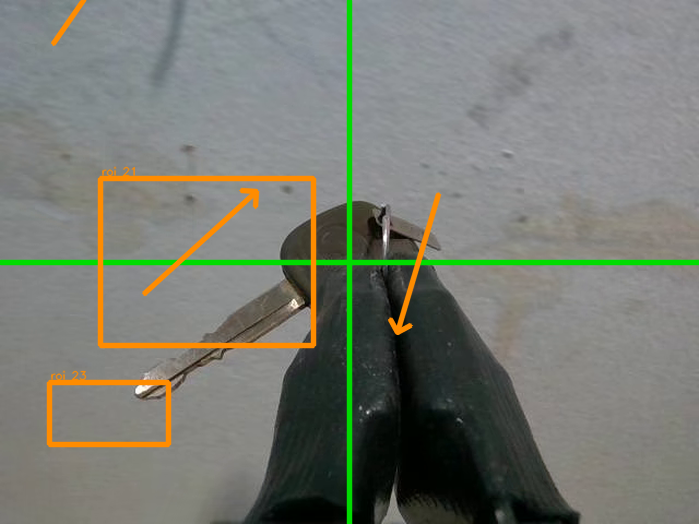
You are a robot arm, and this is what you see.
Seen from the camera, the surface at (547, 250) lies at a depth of 221 millimeters.
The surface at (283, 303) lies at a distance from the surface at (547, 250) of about 159 millimeters.
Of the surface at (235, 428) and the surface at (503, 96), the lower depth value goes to the surface at (503, 96).
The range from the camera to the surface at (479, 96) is 190 millimeters.
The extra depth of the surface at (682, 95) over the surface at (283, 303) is 67 millimeters.
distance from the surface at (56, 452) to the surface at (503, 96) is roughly 388 millimeters
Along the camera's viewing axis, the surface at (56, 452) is 336 millimeters out.
